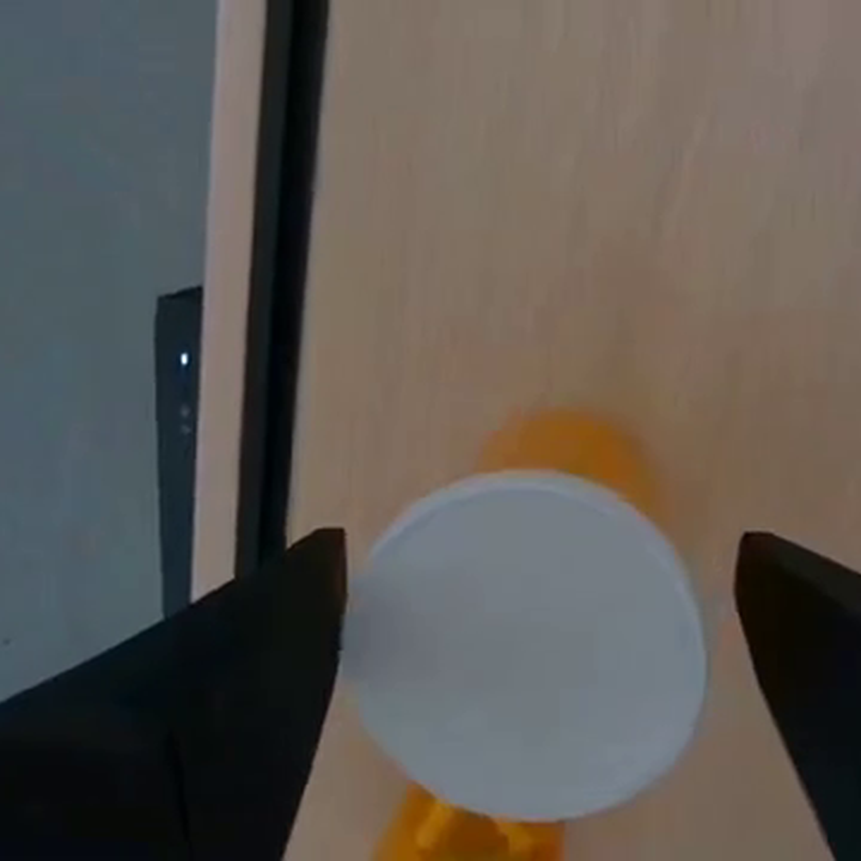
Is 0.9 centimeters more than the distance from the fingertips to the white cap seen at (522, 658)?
nope

